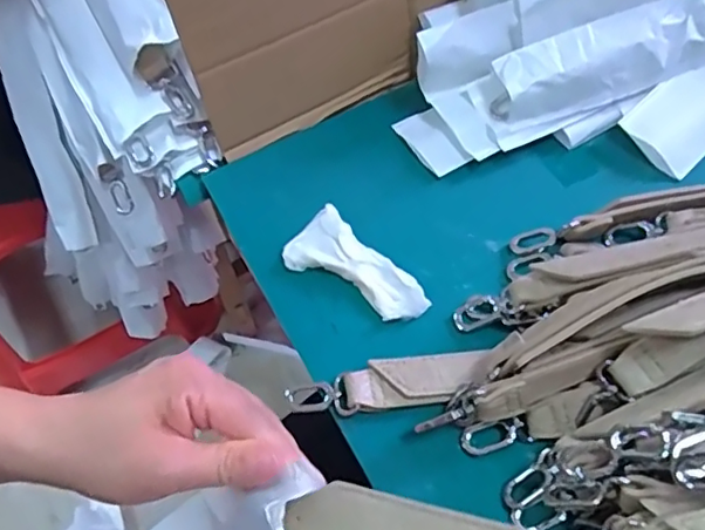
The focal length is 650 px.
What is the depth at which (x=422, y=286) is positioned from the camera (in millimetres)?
411

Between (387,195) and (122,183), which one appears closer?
(387,195)

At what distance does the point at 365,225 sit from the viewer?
0.437 metres

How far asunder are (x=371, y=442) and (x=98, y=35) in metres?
0.356

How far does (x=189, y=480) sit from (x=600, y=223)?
0.285 metres

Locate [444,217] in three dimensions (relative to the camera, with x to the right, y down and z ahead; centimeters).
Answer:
(6.2, -3.2, 44.1)

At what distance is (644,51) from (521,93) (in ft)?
0.323

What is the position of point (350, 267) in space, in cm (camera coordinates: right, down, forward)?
(-0.1, 0.2, 41.3)

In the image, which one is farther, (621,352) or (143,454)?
(621,352)

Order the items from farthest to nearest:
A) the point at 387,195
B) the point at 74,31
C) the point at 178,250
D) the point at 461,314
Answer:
the point at 178,250, the point at 74,31, the point at 387,195, the point at 461,314

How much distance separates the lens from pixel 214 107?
447 millimetres

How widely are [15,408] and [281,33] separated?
28.4 cm

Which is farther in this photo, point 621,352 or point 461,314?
point 461,314

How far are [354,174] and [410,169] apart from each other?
4.1 cm

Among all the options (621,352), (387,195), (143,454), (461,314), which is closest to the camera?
(143,454)

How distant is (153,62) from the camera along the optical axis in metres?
0.469

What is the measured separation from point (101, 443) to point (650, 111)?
1.367 feet

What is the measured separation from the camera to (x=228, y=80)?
0.440 m

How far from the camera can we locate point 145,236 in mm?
589

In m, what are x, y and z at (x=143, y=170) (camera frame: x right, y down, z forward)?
(-0.152, -0.069, 0.475)

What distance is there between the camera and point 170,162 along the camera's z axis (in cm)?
47.6

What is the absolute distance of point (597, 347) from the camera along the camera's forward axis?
13.34 inches

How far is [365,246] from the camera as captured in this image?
1.396 ft
